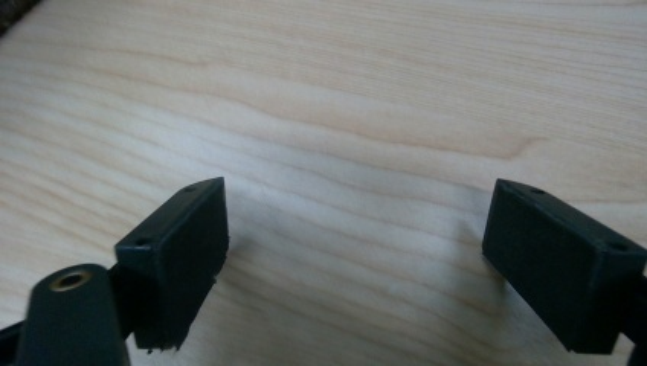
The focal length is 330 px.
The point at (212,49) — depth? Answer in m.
about 0.147m
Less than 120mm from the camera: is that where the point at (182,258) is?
yes
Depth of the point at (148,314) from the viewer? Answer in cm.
about 6.6cm
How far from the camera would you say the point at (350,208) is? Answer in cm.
about 12.3cm
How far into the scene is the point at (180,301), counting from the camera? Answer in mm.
about 71mm
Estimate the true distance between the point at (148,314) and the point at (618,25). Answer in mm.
about 209mm
